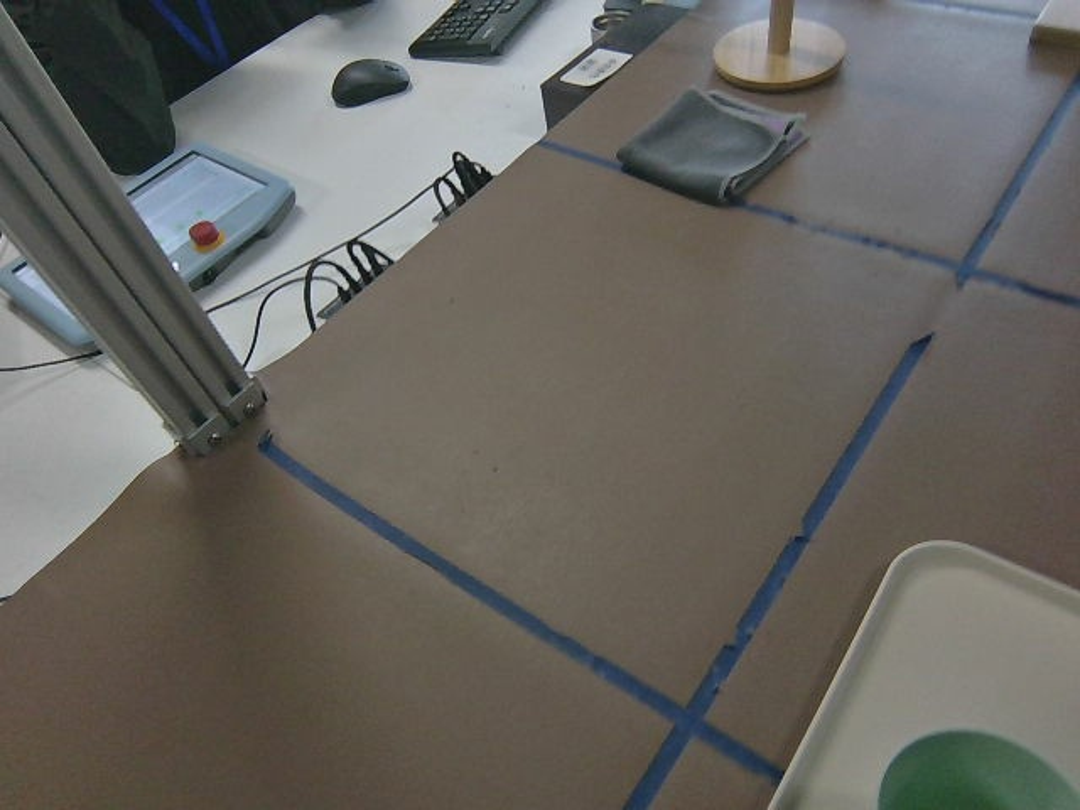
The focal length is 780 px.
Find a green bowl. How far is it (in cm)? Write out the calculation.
Pixel: (950, 768)
Edge pixels: (886, 770), (1053, 770)
Size in pixels = 1053 - 886 = 167 px
Actual size: about 7.3 cm
Distance from the camera = focal length * actual size / size in pixels = 780 * 7.3 / 167 = 34.1 cm
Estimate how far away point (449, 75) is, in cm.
108.1
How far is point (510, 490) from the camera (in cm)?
50.3
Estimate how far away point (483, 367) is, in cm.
57.5
